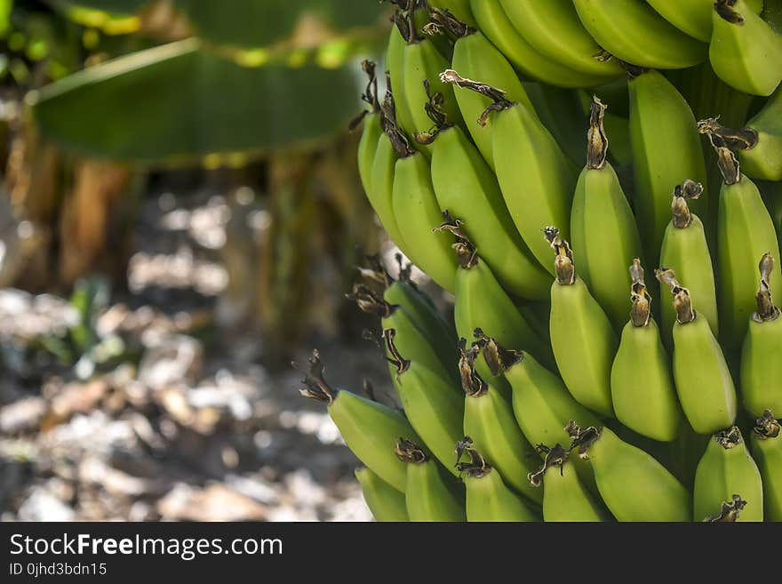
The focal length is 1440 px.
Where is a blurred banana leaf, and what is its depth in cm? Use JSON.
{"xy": [194, 107], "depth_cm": 231.4}
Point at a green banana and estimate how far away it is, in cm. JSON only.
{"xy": [602, 226], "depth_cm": 78.6}
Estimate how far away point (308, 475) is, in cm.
229.7
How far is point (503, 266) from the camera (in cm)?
84.7
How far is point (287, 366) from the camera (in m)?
2.834
